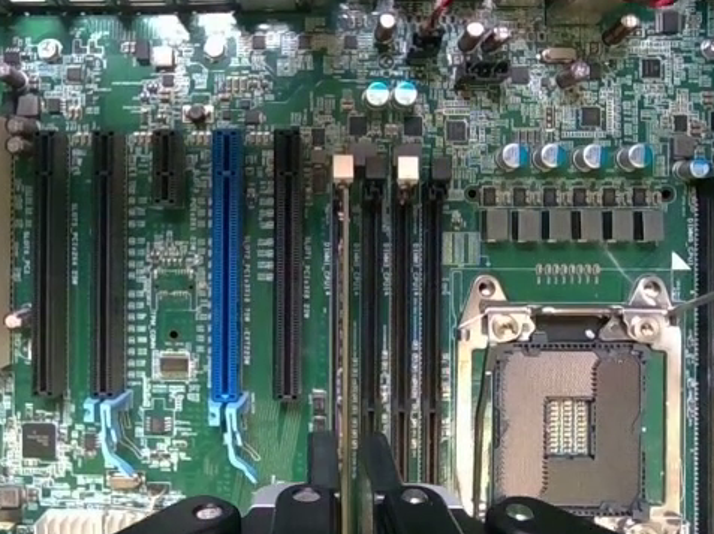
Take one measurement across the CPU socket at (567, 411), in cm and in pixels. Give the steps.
Real size ≈ 7.6 cm
Endpoints: (457, 411), (681, 413)
Size in pixels = sqrt((681 - 457)^2 + (413 - 411)^2) = 224 px
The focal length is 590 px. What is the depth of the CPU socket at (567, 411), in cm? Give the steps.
Distance = focal length * real size / size in pixels = 590 * 7.6 / 224 = 20.0 cm
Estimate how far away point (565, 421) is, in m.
0.20
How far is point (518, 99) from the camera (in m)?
0.20
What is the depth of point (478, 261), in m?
0.20
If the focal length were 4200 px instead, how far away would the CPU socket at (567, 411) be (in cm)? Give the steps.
Distance = focal length * real size / size in pixels = 4200 * 7.6 / 224 = 142.5 cm
